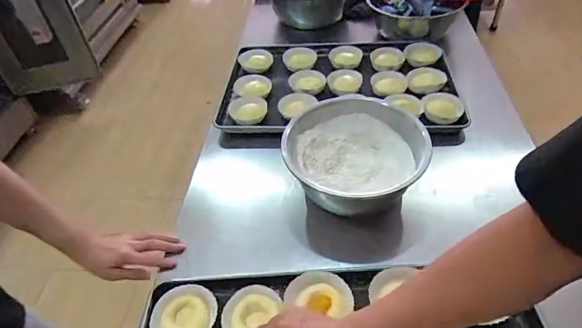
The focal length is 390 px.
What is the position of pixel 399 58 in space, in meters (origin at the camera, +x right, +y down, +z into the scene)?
(0.305, -0.298, 1.100)

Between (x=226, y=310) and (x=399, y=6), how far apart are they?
3.371 feet

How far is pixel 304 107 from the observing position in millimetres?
971

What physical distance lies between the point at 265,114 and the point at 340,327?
1.902ft

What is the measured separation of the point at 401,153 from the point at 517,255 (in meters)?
0.386

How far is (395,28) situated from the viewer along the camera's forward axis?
1.134m

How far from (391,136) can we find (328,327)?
45.8cm

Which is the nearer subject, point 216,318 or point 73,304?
point 216,318

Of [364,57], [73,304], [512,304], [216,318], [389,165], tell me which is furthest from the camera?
[364,57]

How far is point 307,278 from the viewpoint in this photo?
63.4 cm

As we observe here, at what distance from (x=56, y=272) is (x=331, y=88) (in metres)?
0.807

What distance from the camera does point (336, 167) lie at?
0.799 metres

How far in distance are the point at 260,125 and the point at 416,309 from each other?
581 mm

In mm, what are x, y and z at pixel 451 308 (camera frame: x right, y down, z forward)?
(180, 163, 439)

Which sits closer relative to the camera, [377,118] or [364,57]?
[377,118]

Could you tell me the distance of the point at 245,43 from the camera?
2.350 m

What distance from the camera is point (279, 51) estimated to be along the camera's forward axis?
1212 mm

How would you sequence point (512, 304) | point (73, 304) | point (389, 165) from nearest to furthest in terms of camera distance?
point (512, 304)
point (389, 165)
point (73, 304)

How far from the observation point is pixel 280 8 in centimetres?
132.4

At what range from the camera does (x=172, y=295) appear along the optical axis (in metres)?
0.627

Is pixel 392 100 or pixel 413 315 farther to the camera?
pixel 392 100

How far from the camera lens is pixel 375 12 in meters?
1.222

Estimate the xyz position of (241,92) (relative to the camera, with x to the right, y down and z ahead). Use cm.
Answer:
(-12.9, -18.8, 102.8)
